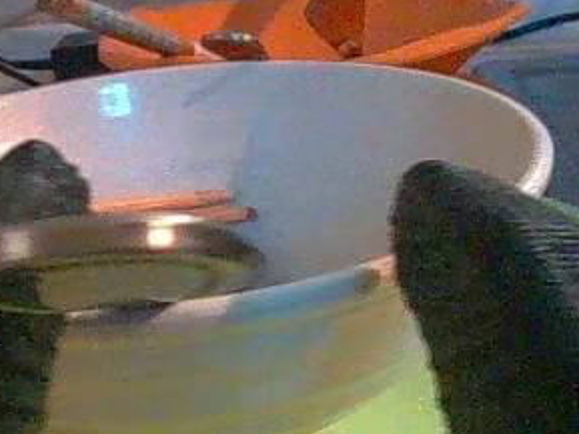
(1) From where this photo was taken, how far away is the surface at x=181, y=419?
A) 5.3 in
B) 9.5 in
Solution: A) 5.3 in
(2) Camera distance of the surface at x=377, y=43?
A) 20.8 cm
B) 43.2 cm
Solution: B) 43.2 cm
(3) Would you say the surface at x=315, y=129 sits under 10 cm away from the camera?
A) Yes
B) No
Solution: B) No
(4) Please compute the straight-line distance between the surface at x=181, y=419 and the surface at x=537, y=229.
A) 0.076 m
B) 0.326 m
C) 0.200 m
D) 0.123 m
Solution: A) 0.076 m
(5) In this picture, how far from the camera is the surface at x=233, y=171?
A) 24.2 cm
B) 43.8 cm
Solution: A) 24.2 cm
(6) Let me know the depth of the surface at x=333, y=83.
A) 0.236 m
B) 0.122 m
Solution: A) 0.236 m
